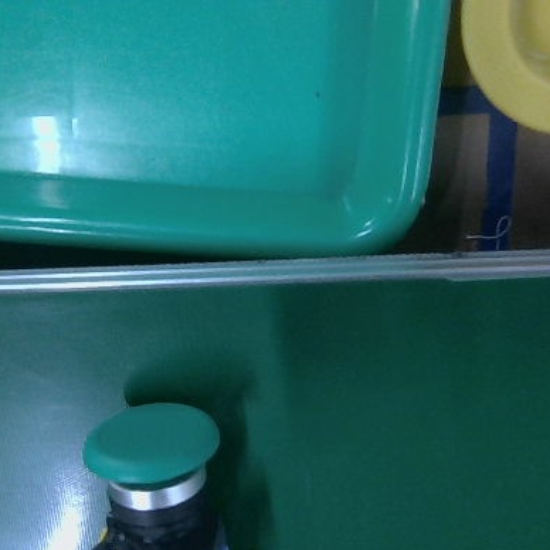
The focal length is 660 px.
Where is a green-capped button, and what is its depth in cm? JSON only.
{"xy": [152, 442], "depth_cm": 18.4}
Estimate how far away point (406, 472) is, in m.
0.203
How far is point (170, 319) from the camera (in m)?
0.193
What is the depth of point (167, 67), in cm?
23.1
